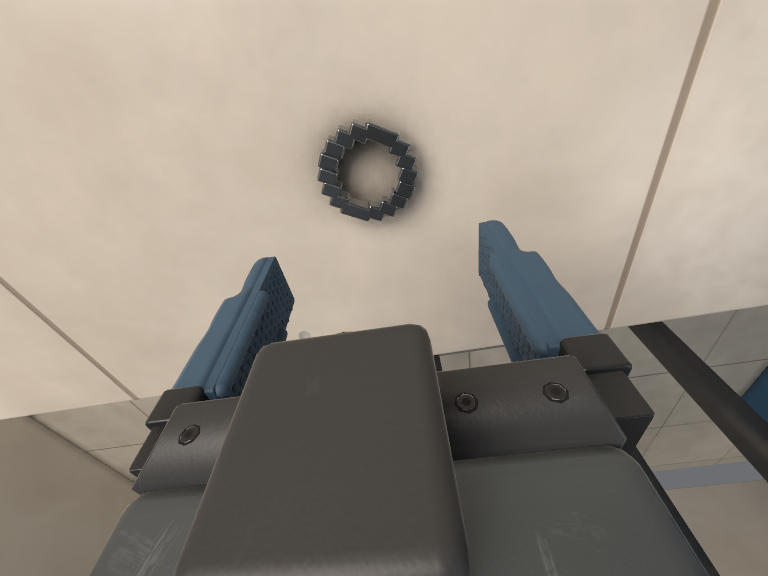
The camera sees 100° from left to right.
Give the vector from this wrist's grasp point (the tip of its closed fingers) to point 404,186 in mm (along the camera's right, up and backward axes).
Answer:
(18, 65, -86)

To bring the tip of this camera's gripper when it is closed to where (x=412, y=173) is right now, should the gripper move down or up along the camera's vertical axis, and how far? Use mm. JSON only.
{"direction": "up", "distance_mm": 73}

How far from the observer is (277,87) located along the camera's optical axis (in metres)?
0.22

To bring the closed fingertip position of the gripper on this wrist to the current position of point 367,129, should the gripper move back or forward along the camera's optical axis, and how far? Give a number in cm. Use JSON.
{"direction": "forward", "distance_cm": 6.2}

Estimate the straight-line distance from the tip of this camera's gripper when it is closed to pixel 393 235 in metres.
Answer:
0.14

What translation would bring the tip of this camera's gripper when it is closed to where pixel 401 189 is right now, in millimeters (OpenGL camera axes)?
(15, 63, -88)

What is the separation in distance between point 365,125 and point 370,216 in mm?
66

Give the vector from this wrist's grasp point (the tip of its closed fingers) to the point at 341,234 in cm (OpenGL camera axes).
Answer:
(-3.6, 3.6, -13.3)

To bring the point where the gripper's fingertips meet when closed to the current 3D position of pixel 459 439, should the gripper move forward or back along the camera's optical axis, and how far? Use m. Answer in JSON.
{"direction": "back", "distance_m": 0.097}

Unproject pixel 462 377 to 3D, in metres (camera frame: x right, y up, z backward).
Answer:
(0.017, -0.020, -0.071)

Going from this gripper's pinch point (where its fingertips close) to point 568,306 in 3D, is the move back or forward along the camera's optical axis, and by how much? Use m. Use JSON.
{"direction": "back", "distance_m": 0.063}

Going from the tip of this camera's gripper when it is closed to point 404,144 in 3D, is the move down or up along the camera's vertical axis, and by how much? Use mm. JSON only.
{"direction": "up", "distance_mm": 89}

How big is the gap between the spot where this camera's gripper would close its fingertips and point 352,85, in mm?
144

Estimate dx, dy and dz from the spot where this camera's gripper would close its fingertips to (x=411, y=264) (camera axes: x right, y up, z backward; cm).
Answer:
(2.9, 1.1, -15.5)

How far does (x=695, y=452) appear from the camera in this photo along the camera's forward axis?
2.30m

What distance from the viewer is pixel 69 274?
12.10 inches

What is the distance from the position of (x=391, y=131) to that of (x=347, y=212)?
0.07 m

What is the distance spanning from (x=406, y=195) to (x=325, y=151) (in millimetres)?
67

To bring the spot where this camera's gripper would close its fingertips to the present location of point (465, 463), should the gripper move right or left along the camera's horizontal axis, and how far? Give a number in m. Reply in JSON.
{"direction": "right", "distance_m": 0.017}

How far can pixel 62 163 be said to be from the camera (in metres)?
0.25
